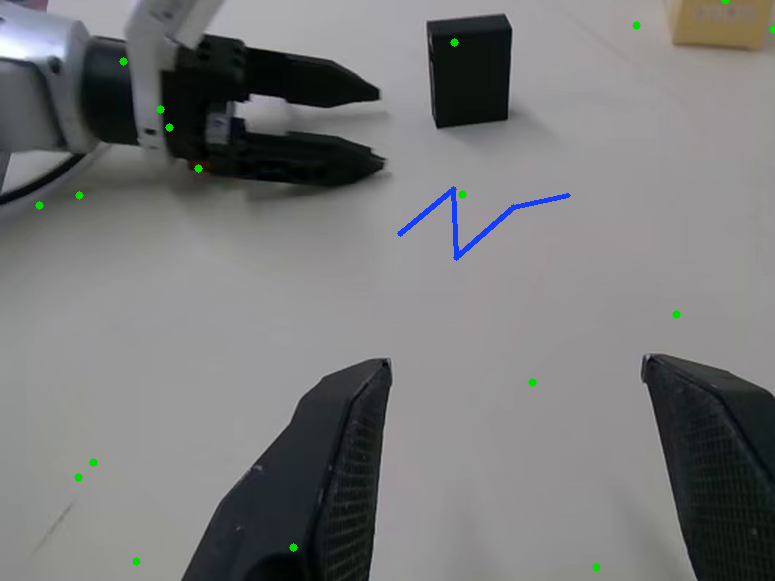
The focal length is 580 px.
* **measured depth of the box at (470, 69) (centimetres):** 32
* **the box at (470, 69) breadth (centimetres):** 5
